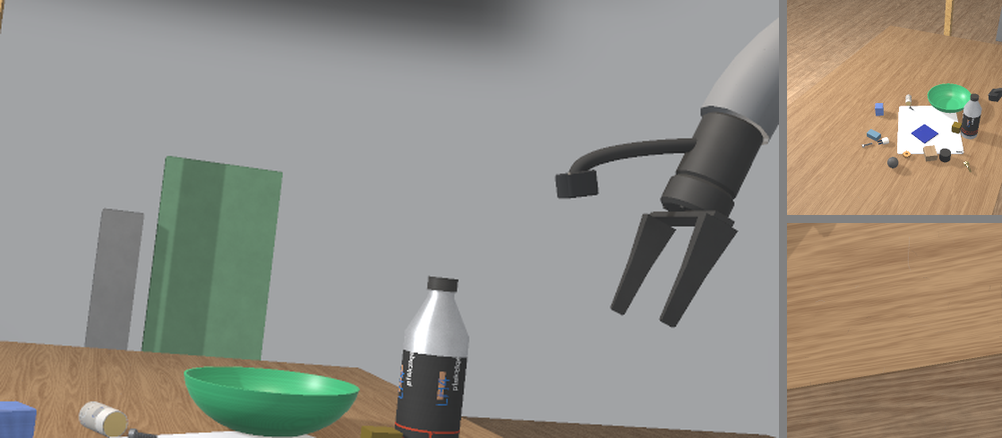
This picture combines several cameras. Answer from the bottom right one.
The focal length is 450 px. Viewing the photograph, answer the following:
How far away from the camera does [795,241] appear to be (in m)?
0.268

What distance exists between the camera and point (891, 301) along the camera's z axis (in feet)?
0.893

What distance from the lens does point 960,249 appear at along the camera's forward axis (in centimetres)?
26.2

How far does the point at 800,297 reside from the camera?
0.903 feet

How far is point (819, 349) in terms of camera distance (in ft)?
0.924

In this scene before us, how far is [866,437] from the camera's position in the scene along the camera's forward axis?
1.018 meters

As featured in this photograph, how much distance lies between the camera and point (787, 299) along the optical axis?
0.276 m

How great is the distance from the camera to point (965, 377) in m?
0.972

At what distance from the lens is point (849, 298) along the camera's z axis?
0.273 meters
